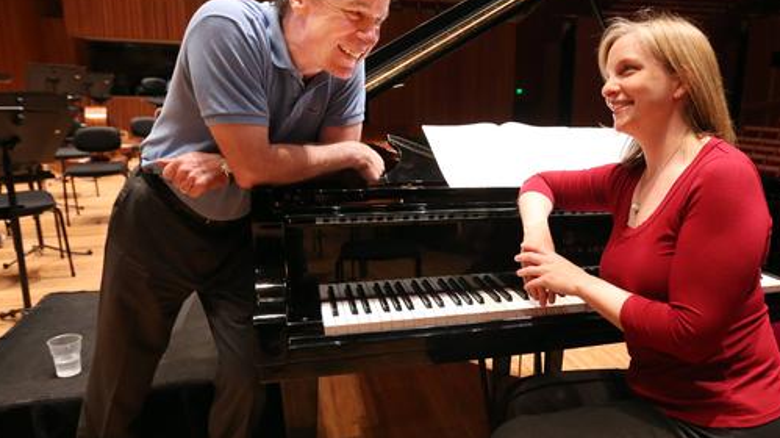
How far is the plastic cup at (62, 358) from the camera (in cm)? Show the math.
Opposite edges: (64, 333), (64, 378)
Actual size: about 15.4 cm
Size in the image = 378 - 333 = 45 px
Focal length: about 580 px
Depth = focal length * actual size / size in the image = 580 * 15.4 / 45 = 198.5 cm
